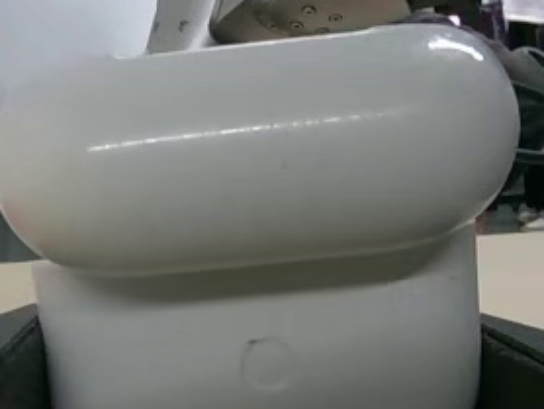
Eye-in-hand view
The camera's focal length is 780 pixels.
[INFO] depth reading for pixel <218, 30>: 31 centimetres.
[INFO] pixel <310, 122> distance from lens: 8 centimetres.
[INFO] real distance pixel <353, 382> to pixel <24, 314>: 4 centimetres.
[INFO] pixel <218, 30> to pixel <445, 388> dist: 24 centimetres.
